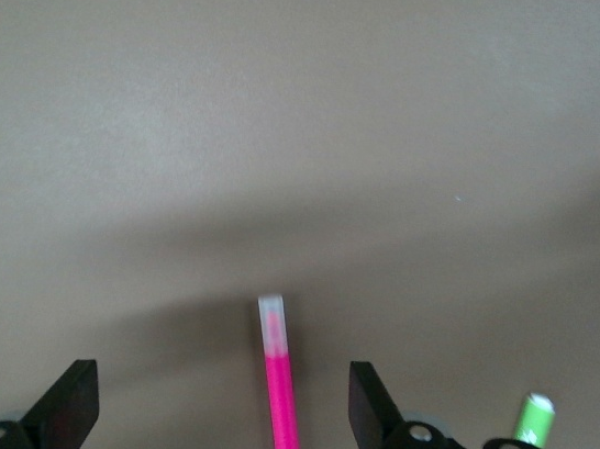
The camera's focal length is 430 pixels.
Sideways adjustment for the pink marker (centimetres)? 3.0 cm right.
If we only count the gripper's forward direction, how far is the pink marker from the fingertips (centimetres)? Roughly 9.5 cm.
